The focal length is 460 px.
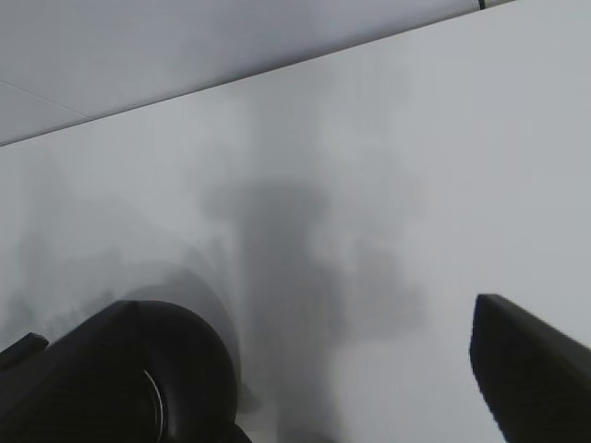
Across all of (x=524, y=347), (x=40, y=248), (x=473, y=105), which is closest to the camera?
(x=524, y=347)

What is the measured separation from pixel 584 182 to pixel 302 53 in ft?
0.815

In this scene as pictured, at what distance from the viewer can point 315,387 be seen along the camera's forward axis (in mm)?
360

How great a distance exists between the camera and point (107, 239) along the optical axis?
48.8 centimetres

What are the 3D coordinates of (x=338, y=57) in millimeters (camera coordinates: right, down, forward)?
(38, -134, 418)

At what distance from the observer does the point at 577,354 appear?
86 millimetres

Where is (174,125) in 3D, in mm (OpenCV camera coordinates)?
(-127, -85, 487)

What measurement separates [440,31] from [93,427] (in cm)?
37.5

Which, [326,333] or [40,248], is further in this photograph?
[40,248]

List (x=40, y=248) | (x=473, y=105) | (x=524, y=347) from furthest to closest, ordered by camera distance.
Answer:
1. (x=40, y=248)
2. (x=473, y=105)
3. (x=524, y=347)

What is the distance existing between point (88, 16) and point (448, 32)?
0.278m

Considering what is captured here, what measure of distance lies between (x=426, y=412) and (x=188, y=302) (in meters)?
0.224

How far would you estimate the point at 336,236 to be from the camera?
1.245 feet

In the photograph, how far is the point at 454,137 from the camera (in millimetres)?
354

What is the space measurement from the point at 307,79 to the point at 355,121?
0.067 metres

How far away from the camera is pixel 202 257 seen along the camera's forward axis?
433 mm

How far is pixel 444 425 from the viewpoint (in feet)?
1.029

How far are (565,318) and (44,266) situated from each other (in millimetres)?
498

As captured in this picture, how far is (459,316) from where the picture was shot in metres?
0.325

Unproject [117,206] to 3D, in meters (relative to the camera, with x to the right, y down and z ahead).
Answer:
(-0.189, 0.001, 0.493)

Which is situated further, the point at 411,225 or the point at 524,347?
the point at 411,225

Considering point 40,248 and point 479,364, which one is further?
point 40,248

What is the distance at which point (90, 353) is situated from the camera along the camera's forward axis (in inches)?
3.69
